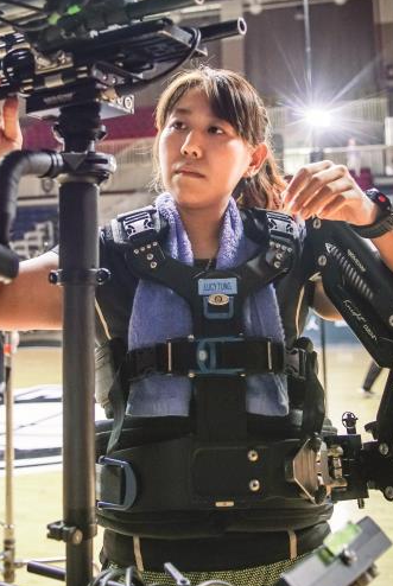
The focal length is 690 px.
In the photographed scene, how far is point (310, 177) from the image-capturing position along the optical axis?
988 millimetres

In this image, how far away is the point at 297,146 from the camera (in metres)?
14.2

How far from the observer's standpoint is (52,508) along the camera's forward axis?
3.98 meters

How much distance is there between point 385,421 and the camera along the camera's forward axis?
3.73 feet

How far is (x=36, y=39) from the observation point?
844 millimetres

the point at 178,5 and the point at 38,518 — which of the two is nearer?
the point at 178,5

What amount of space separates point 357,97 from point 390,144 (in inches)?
44.7

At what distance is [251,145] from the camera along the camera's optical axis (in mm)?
1338

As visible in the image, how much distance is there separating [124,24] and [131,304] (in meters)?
0.53

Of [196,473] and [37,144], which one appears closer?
[196,473]

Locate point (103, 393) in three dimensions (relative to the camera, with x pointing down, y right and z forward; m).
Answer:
(0.18, -0.17, 1.22)

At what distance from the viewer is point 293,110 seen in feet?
45.6

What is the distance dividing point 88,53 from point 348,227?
0.57 m

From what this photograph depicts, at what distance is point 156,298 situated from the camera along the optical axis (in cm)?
118

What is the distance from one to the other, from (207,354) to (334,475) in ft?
0.91

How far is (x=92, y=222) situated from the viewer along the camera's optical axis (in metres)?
0.82

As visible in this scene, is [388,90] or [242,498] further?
[388,90]

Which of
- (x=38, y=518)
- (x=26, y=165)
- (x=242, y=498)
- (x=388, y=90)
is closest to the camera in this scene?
(x=26, y=165)

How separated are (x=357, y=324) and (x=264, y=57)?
545 inches

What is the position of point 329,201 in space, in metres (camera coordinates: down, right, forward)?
(-0.14, 0.19, 1.01)

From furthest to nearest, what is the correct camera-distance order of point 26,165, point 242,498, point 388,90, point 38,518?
point 388,90, point 38,518, point 242,498, point 26,165

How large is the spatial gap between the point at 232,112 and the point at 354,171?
1262cm

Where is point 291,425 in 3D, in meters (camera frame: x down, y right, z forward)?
(0.22, 0.16, 1.16)
